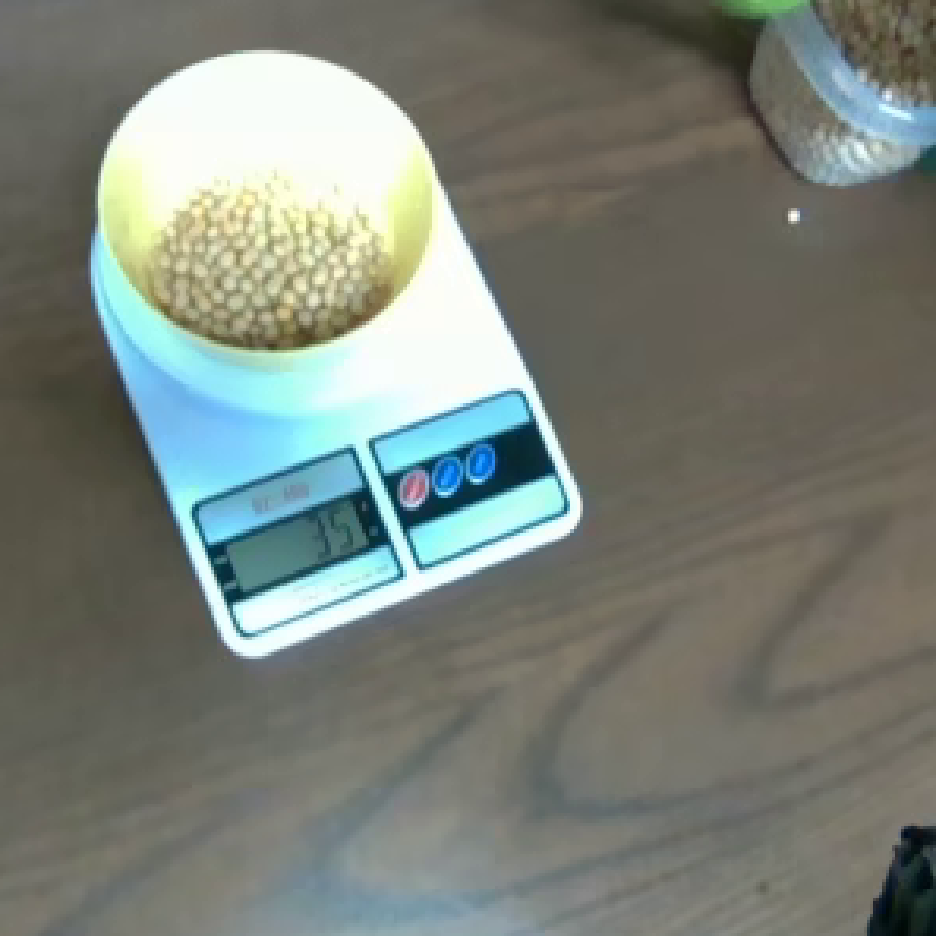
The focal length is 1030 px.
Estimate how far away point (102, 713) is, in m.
0.385
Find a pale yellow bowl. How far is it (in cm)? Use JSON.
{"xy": [263, 111], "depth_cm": 38.0}
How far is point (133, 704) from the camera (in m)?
0.387
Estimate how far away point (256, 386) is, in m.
0.362
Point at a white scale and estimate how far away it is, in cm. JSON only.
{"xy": [348, 502], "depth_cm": 39.7}
